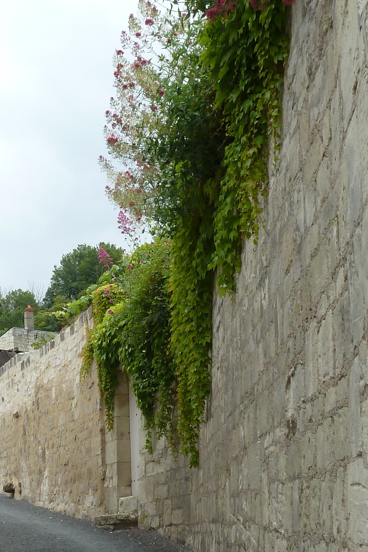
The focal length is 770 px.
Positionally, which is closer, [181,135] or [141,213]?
[181,135]

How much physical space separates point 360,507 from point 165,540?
702 cm

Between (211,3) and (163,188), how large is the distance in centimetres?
202

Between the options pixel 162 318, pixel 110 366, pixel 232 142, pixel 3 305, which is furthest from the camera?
pixel 3 305

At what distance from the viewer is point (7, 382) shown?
1841 centimetres

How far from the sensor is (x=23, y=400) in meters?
16.9

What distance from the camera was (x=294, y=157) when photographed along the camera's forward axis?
3636 millimetres

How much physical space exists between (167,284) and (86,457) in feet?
14.1

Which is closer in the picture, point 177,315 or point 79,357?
point 177,315

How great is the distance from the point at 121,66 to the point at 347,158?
17.0 ft

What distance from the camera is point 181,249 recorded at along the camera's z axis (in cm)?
717

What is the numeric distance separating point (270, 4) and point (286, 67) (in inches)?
11.9

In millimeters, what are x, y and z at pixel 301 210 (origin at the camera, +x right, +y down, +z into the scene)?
(491, -267, 3445)

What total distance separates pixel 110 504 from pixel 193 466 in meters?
3.89

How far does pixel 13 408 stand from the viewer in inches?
696

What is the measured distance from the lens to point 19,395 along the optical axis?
17.2 m

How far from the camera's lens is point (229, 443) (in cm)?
560

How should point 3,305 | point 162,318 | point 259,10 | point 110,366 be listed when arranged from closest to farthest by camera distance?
point 259,10 < point 162,318 < point 110,366 < point 3,305

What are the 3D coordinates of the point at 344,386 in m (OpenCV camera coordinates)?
(0.53, 0.37, 2.63)

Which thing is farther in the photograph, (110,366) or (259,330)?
(110,366)

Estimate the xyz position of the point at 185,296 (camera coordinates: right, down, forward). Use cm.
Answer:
(1, 20, 740)

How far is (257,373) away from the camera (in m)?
4.57

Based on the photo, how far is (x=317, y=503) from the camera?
2.98 metres
